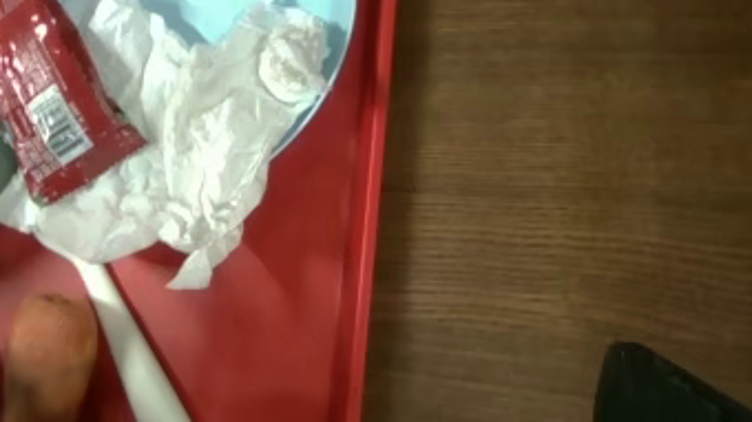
Relative to the hand, does the red tray at pixel (259, 336) fall on the left or right?
=> left
For alignment with the red wrapper at pixel (71, 135), is a rightward move of the end effector required? True or false?
=> false
tcp to the red wrapper at pixel (71, 135) along the approach axis, how far
[mm] A rough figure will do.
=> 205
